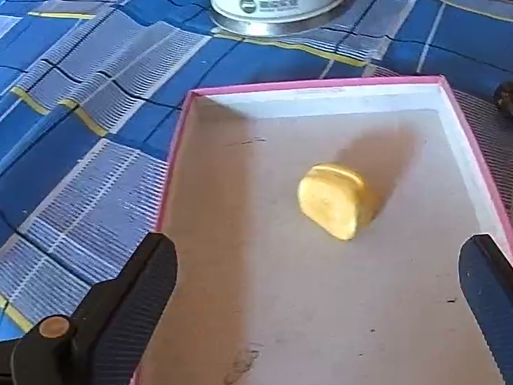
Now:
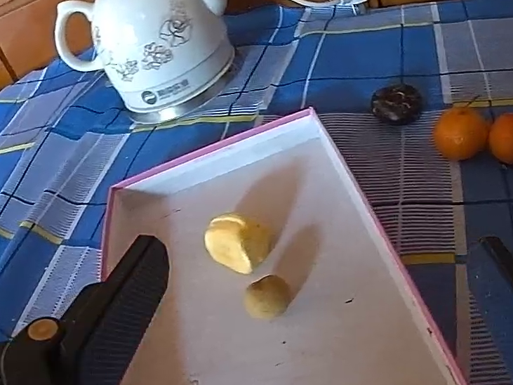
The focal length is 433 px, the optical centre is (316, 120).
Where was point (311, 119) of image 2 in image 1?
[439, 88]
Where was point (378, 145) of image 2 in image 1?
[497, 139]
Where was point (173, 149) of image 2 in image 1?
[262, 69]
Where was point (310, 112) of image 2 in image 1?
[439, 81]
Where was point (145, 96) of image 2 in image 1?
[244, 2]
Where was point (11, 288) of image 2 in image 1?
[31, 174]
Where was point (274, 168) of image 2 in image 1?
[383, 127]
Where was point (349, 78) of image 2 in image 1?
[469, 58]
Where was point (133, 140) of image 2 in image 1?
[215, 45]
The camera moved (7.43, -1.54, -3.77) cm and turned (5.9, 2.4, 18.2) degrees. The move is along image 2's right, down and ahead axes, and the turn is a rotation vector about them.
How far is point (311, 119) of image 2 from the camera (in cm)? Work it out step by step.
Match in image 1: (439, 88)
Lens distortion: small
With the camera's turn undone = (439, 88) rotated by (-5.9, -2.4, -18.2) degrees = (410, 99)
Shift in x = 410 - 311 = 99 px
Pixels from centre = 410 - 316 = 94 px
Depth = (focal length · move right - pixels from centre · move ahead) / shift = (433 · 7.43 - 94 · (-3.77)) / 99 = (3217.19 - (-354.38)) / 99 = 3571.57 / 99 = 36.1 cm
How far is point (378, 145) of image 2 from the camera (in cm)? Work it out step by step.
Match in image 1: (497, 139)
Lens distortion: too large to triangulate
Estimated depth ≈ 35.1 cm
